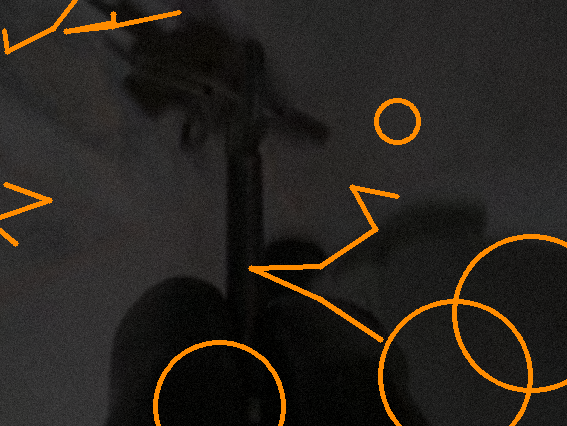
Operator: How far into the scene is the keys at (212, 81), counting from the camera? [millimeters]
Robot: The camera sees the keys at (212, 81) at a depth of 123 mm.
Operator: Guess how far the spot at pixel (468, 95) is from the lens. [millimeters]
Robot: Looking through the camera, the spot at pixel (468, 95) is about 636 mm away.
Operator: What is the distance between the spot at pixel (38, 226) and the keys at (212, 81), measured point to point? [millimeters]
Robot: distance from the spot at pixel (38, 226) to the keys at (212, 81) is roughly 517 mm
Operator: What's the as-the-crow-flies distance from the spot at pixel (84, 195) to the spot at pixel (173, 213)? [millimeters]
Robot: The 3D distance between the spot at pixel (84, 195) and the spot at pixel (173, 213) comes to 70 mm.
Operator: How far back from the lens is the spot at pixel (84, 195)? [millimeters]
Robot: Along the camera's viewing axis, the spot at pixel (84, 195) is 609 mm out.
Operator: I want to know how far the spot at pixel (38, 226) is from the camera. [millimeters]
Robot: Looking through the camera, the spot at pixel (38, 226) is about 606 mm away.
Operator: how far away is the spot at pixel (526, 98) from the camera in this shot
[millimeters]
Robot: The distance from the camera to the spot at pixel (526, 98) is 641 mm.
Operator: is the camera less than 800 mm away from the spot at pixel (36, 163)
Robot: yep
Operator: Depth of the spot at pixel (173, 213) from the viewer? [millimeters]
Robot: Looking through the camera, the spot at pixel (173, 213) is about 614 mm away.
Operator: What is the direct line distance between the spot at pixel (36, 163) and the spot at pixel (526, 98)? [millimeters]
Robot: As the crow flies, the spot at pixel (36, 163) to the spot at pixel (526, 98) is 382 mm.
